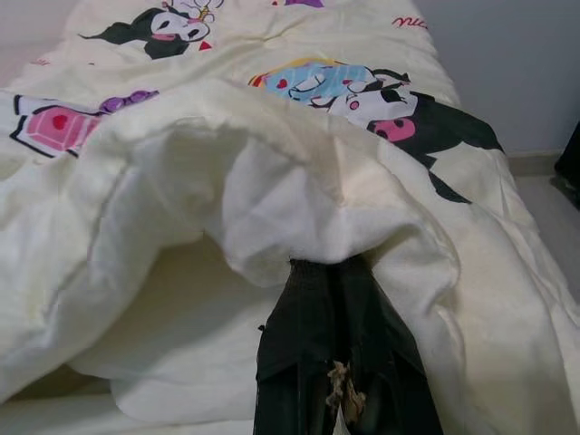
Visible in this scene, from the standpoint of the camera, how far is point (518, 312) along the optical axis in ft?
0.342

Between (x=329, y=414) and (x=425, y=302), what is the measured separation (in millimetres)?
35

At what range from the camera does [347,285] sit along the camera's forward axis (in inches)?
3.08

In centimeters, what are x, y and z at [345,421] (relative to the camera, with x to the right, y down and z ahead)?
(1.0, 3.8, 6.7)

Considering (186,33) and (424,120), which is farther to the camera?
(186,33)

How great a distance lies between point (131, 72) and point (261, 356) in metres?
0.498

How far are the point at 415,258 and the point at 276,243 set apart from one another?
3.3cm

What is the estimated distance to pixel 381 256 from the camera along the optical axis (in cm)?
8.7

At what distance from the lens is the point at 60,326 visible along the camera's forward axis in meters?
0.100

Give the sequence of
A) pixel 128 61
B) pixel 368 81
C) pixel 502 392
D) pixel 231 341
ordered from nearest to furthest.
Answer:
1. pixel 502 392
2. pixel 231 341
3. pixel 368 81
4. pixel 128 61

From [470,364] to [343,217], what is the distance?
0.167 ft

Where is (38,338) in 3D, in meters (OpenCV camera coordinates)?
(-0.070, 0.034, 0.101)

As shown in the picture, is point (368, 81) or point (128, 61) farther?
point (128, 61)

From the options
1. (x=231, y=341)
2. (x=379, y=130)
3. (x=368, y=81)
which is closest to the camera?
(x=231, y=341)

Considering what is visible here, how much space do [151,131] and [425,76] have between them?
0.415m

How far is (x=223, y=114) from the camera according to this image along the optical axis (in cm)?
7.4

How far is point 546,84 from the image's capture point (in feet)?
2.673

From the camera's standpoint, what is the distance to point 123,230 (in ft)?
0.280

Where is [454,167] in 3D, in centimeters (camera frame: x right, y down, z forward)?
(13.1, -3.8, 29.3)

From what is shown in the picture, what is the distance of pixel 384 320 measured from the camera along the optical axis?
73mm

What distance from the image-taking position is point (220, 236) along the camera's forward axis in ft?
0.292

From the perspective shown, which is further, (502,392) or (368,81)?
(368,81)

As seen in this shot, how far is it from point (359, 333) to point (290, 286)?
0.059 ft
